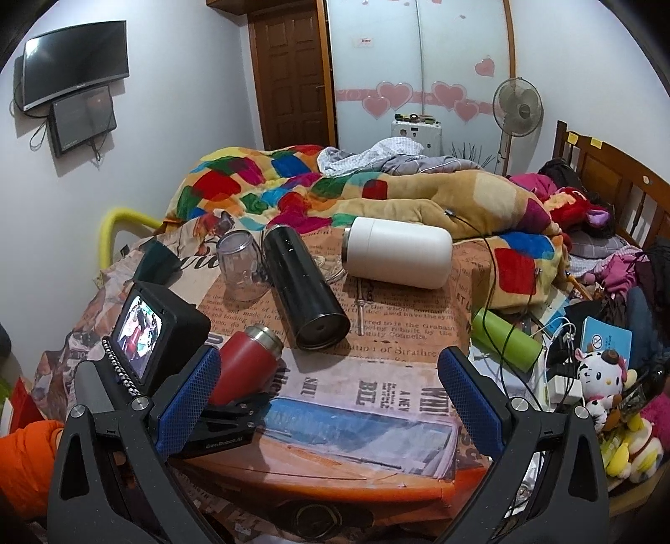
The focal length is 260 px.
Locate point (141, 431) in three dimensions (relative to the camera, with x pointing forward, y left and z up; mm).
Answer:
(53, 57, -48)

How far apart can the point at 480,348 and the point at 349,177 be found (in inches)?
25.84

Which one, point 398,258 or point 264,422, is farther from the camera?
point 398,258

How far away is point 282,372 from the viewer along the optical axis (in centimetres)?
27.8

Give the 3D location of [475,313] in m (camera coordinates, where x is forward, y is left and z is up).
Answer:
(0.456, -0.299, -0.074)

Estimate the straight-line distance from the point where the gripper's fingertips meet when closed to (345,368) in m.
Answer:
0.160

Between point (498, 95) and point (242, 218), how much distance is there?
1638 millimetres

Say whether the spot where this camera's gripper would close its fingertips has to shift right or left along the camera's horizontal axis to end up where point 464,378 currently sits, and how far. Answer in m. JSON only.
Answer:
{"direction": "right", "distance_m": 0.054}

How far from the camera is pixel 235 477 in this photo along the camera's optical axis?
0.189 metres

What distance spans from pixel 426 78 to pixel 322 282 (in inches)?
82.58

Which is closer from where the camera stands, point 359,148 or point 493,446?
point 493,446

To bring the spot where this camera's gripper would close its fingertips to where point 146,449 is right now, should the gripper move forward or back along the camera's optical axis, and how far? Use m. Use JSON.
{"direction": "back", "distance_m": 0.082}

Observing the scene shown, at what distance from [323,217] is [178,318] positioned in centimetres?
61.6

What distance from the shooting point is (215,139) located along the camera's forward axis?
6.421 ft

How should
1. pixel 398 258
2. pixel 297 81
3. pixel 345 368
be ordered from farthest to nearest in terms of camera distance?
pixel 297 81 → pixel 398 258 → pixel 345 368

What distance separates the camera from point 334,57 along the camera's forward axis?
4.972ft

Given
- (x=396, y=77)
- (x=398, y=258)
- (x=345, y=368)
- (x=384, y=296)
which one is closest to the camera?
(x=345, y=368)

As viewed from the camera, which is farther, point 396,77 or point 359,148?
point 359,148

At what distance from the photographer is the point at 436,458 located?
0.184m

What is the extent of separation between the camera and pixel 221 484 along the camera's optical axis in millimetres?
201

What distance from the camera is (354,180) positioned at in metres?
0.804

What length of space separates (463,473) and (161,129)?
2088 mm

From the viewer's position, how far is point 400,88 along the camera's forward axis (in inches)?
62.52

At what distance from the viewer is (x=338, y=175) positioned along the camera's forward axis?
2.924 feet

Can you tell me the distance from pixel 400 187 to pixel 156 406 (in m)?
0.766

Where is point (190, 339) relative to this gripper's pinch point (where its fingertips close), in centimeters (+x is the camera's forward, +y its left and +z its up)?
(0.7, 8.2, -0.1)

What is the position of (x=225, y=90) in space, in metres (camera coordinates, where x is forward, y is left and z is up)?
(1.893, 0.984, 1.815)
